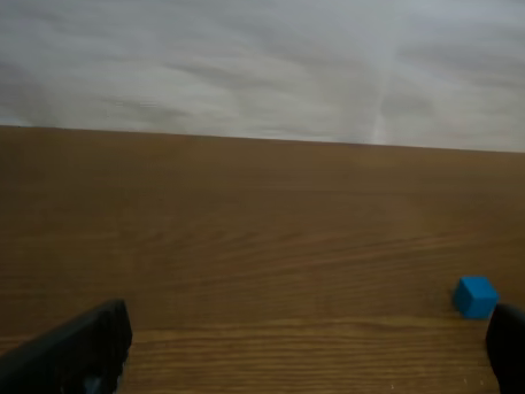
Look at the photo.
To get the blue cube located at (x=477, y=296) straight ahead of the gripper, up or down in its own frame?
down
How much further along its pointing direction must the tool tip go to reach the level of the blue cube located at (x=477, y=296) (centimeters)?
about 19 cm
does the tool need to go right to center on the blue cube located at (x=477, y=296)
yes
